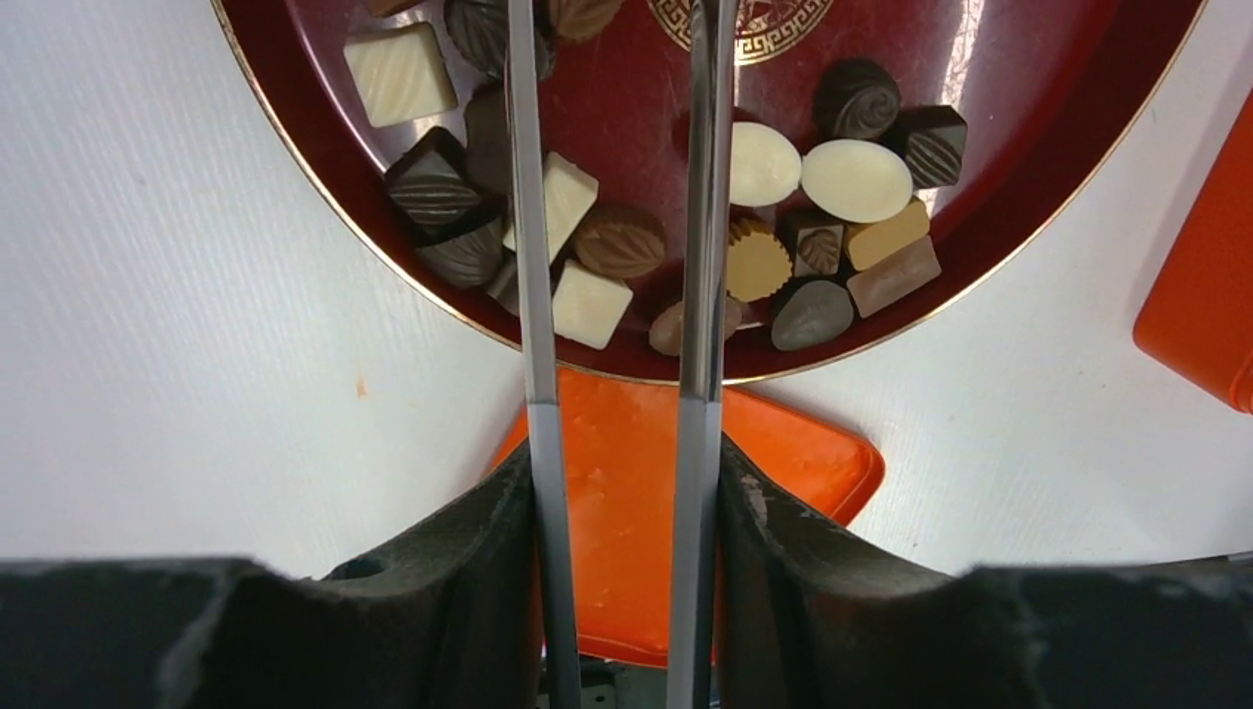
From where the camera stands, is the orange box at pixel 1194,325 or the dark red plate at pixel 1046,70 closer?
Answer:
the dark red plate
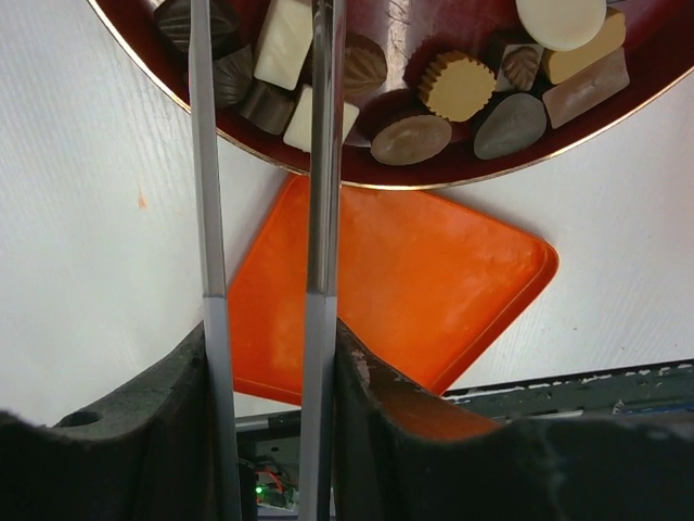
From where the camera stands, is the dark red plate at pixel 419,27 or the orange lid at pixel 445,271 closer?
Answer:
the dark red plate
